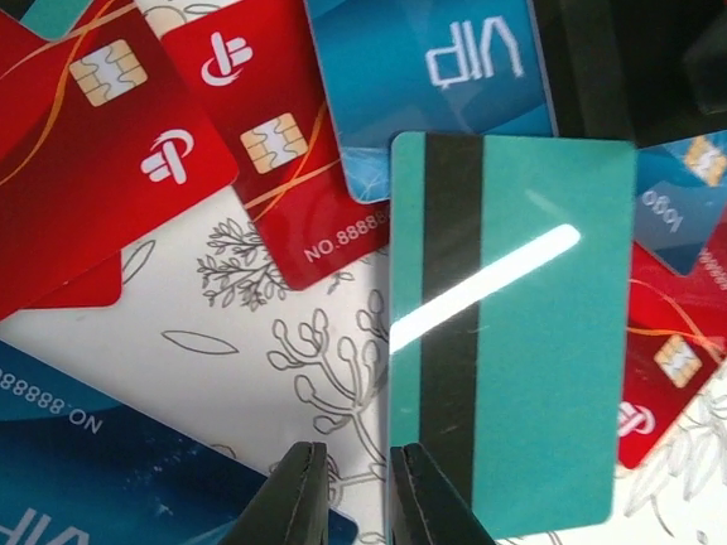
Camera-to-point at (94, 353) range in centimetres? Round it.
10 centimetres

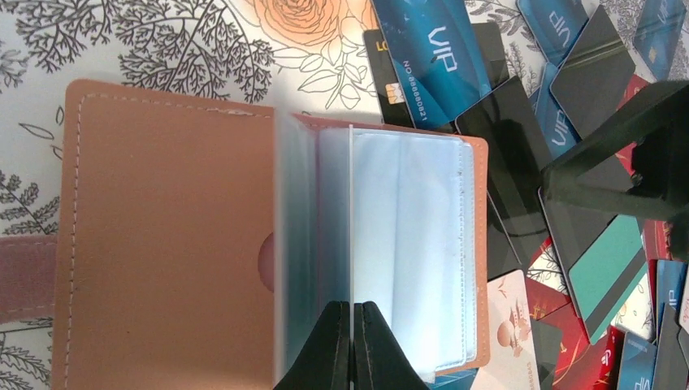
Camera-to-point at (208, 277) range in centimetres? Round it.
11 centimetres

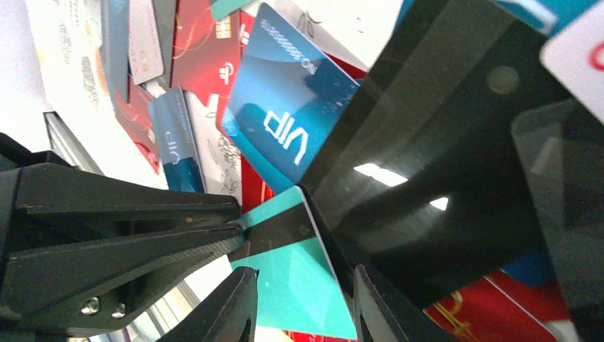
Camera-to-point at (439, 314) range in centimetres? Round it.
8 centimetres

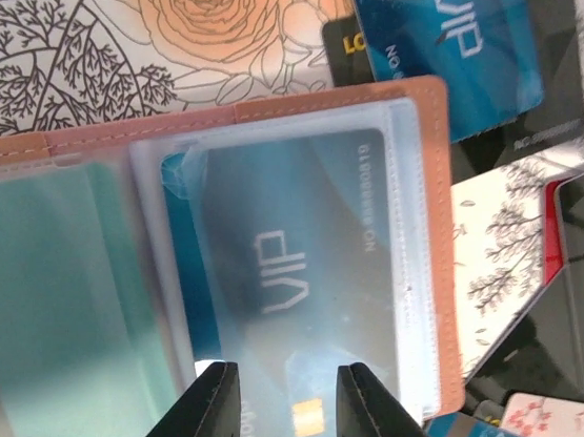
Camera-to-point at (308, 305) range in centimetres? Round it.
12 centimetres

